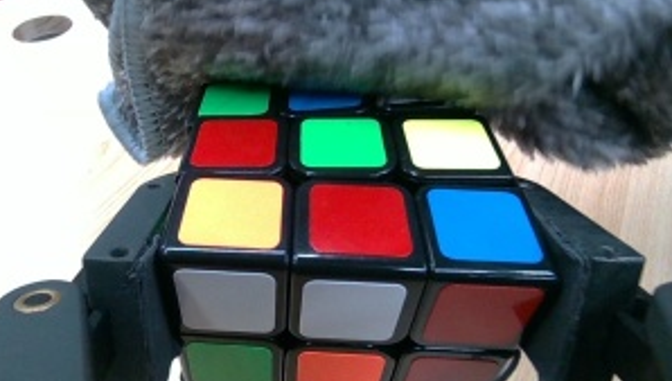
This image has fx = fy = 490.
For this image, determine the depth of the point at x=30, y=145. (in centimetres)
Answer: Roughly 28.0 centimetres
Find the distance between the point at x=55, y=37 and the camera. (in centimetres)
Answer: Roughly 37.6 centimetres
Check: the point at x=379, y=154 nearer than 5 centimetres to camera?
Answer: No
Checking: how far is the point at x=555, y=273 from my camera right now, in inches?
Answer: Roughly 3.0 inches
